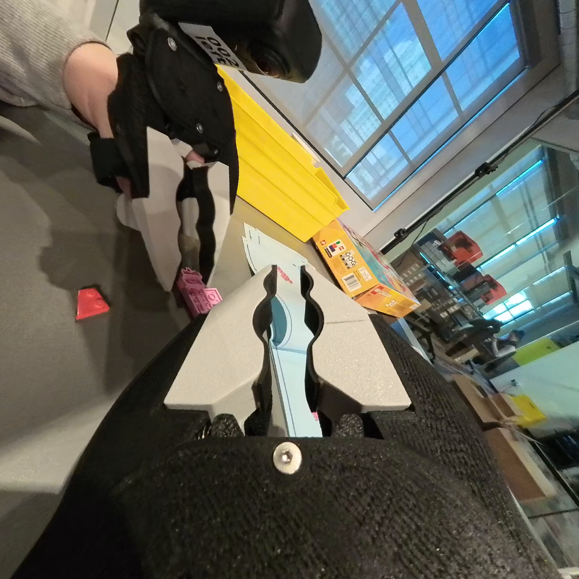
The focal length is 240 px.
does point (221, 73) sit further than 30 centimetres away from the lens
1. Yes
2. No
1. Yes

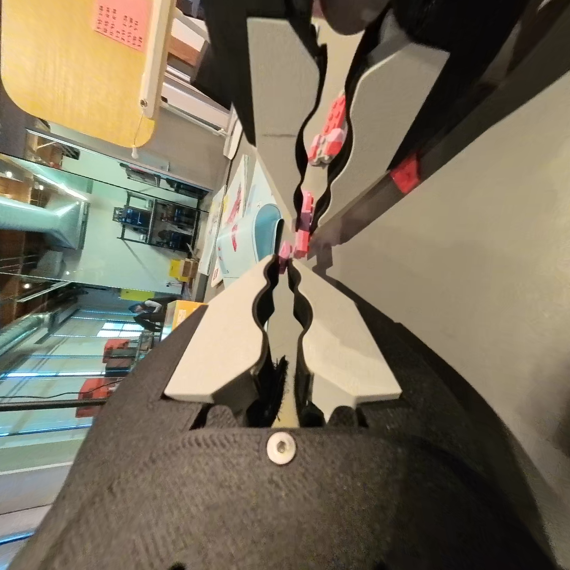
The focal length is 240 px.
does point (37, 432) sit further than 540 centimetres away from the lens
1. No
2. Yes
1. No

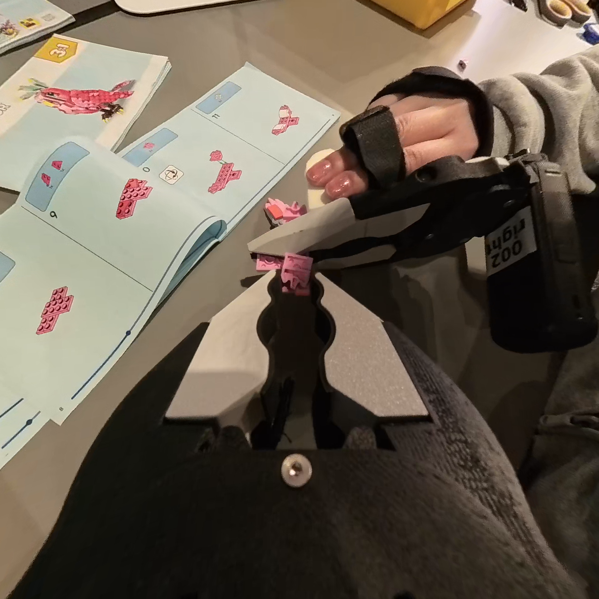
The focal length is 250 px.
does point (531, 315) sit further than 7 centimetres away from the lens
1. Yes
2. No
1. Yes

